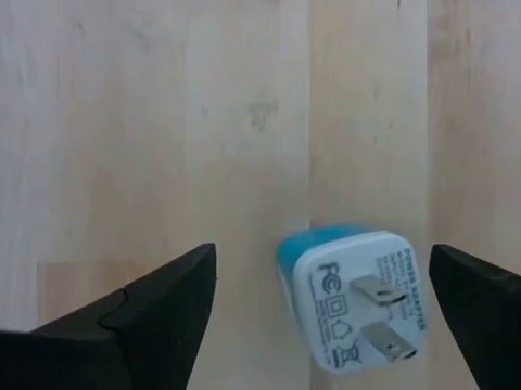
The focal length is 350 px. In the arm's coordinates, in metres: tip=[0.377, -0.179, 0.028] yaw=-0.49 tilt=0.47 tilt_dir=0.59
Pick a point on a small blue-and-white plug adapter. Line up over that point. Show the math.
Small blue-and-white plug adapter: at (354, 295)
Spot straight below the gripper: (326, 259)
Offset right in the picture ~ 0.005 m
Offset up in the picture ~ -0.009 m
Picture right, in the arm's axes = (cos(yaw), sin(yaw)) = (cos(-0.49), sin(-0.49)) = (0.882, -0.471)
Picture up, in the arm's axes = (-sin(yaw), cos(yaw)) = (0.471, 0.882)
Move = offset right * picture right + offset up * picture up = 0.005 * (0.882, -0.471) + (-0.009) * (0.471, 0.882) = (0.000, -0.010) m
Target = tip + move = (0.377, -0.179) + (0.000, -0.010) = (0.377, -0.189) m
Length of the move = sqrt(0.000**2 + (-0.010)**2) = 0.010 m
Lined up to begin with (within 0.02 m)? 0.010 < 0.02, so yes
